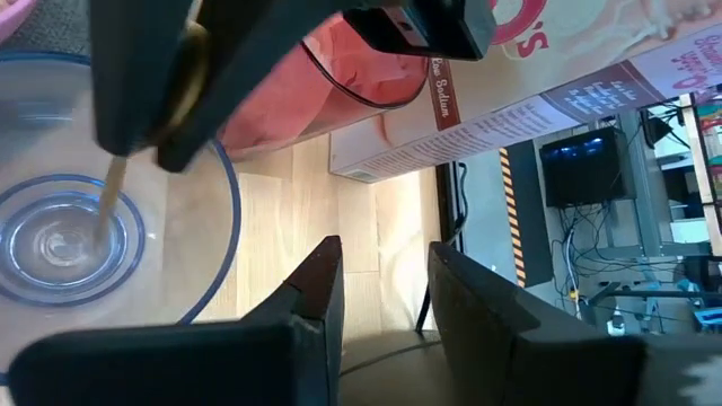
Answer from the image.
Work out where to send the fingers, relative to themselves, to reach the pink tumbler at pixel [361, 68].
I'd say 1 centimeter left, 5 centimeters up and 14 centimeters forward.

How far ahead along the tool axis is the small golden spoon at pixel [109, 194] from the TCP?
Something like 11 centimeters.

what's the side-to-side gap from the fingers to the small golden spoon at pixel [109, 194]
I'd say 16 centimeters left.

